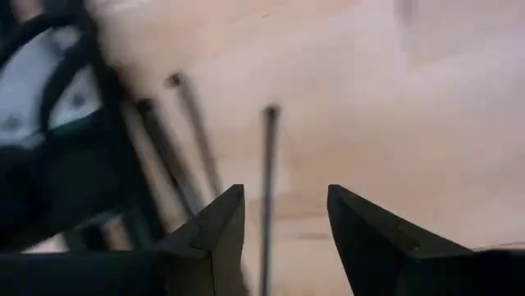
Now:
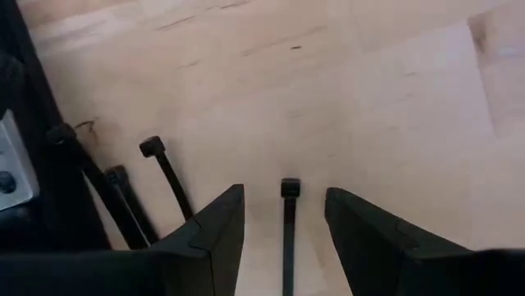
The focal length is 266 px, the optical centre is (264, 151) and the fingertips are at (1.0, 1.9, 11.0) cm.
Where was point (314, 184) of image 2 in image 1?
[290, 107]
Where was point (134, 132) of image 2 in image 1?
[160, 71]
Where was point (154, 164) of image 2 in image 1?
[173, 94]
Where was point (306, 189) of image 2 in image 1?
[284, 111]
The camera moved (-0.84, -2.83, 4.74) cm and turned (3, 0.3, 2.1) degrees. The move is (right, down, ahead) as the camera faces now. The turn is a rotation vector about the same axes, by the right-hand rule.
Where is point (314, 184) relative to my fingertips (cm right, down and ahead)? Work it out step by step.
Match in image 1: (290, 107)
Lens distortion: small
Corrected for the turn = (290, 107) rotated by (-3, -0.3, -2.1) degrees = (287, 120)
Parallax in y = 120 - 184 = -64 px
Pixels from centre = 120 - 151 = -31 px
Depth = (focal length * move down - pixels from centre * move ahead) / parallax = (266 * (-2.83) - (-31) * 4.74) / (-64) = (-752.78 - (-146.94)) / (-64) = -605.84 / (-64) = 9.5 cm
Right of the camera = (x - centre x) * depth / focal length = (314 - 264) * 9.5 / 266 = 1.8 cm
Down from the camera = (y - centre y) * depth / focal length = (184 - 151) * 9.5 / 266 = 1.2 cm
From the fingertips = (right, down, depth) - fingertips = (1.8, 1.2, 9.5) - (1.0, 1.9, 11.0) = (0.8, -0.7, -1.5) cm
Would closing now pinch that exact spot? maybe
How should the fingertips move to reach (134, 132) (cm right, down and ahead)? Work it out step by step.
Match in image 1: (160, 71)
Lens distortion: small
Corrected for the turn = (160, 71) rotated by (-3, -0.3, -2.1) degrees = (157, 90)
Parallax in y = 90 - 132 = -42 px
Pixels from centre = 90 - 151 = -61 px
Depth = (focal length * move down - pixels from centre * move ahead) / parallax = (266 * (-2.83) - (-61) * 4.74) / (-42) = (-752.78 - (-289.14)) / (-42) = -463.64 / (-42) = 11.0 cm
Right of the camera = (x - centre x) * depth / focal length = (134 - 264) * 11.0 / 266 = -5.4 cm
Down from the camera = (y - centre y) * depth / focal length = (132 - 151) * 11.0 / 266 = -0.8 cm
From the fingertips = (right, down, depth) - fingertips = (-5.4, -0.8, 11.0) - (1.0, 1.9, 11.0) = (-6.4, -2.7, 0.0) cm
Would closing now pinch that exact spot? no
